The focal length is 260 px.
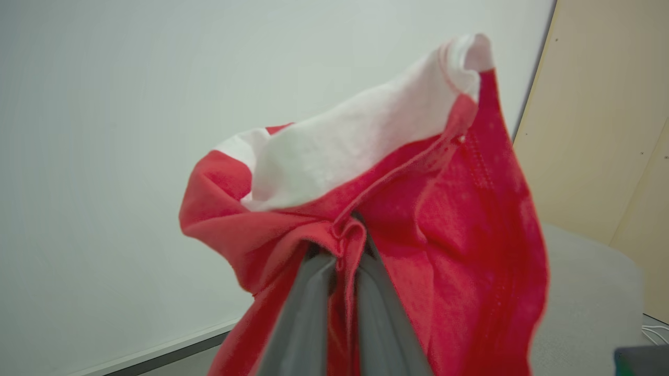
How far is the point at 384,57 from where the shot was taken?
0.751 m

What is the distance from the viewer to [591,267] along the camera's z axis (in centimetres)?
65.4

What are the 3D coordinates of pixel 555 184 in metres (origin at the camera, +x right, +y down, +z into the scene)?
(0.968, -0.065, 1.091)

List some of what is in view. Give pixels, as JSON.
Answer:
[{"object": "beige panel", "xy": [601, 130]}]

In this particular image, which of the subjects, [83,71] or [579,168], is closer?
[83,71]

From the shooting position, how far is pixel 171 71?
0.472 meters

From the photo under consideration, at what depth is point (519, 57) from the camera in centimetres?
118.6

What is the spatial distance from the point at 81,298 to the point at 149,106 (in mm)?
416

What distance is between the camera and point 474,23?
0.941 m

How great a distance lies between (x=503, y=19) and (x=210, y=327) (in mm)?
1560

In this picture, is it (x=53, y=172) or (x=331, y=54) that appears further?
(x=331, y=54)

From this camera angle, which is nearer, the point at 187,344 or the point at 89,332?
the point at 89,332

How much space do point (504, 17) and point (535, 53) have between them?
40.2 cm

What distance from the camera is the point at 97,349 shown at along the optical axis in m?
0.538

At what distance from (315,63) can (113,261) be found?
0.638m

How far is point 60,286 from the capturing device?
18.37 inches

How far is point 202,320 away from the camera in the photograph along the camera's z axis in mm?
672

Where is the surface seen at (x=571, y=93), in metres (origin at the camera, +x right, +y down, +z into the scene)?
(0.974, -0.441, 1.011)
